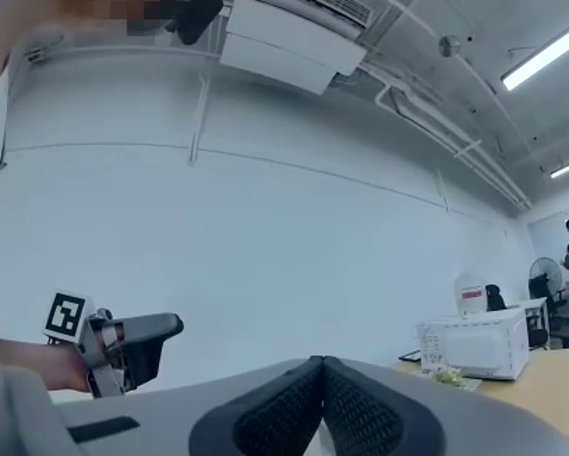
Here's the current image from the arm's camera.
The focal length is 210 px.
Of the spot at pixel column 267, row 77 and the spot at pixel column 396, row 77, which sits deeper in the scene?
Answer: The spot at pixel column 267, row 77
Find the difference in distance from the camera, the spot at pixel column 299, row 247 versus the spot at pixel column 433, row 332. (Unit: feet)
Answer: Around 1.7 feet
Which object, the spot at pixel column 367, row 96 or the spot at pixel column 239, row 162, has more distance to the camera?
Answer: The spot at pixel column 367, row 96
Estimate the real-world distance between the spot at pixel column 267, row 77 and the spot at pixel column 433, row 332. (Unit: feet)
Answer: Around 7.6 feet
